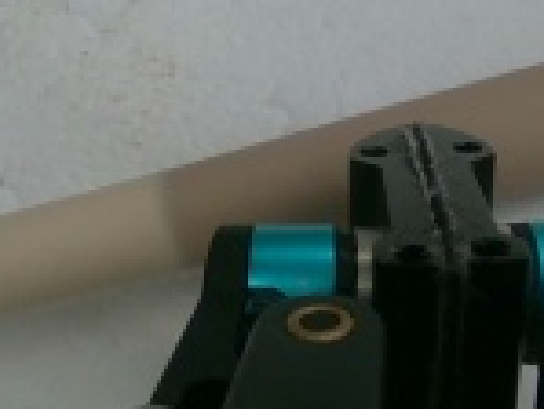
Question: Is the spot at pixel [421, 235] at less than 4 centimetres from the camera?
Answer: No.

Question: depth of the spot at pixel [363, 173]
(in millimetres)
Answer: ~93 millimetres.

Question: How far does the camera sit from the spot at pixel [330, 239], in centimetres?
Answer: ~8.3 centimetres.

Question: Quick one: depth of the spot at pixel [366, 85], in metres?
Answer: ~0.139 metres.

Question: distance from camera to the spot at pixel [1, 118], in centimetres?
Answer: ~13.9 centimetres.

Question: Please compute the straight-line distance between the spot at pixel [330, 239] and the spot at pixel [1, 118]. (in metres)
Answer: ~0.078 metres.

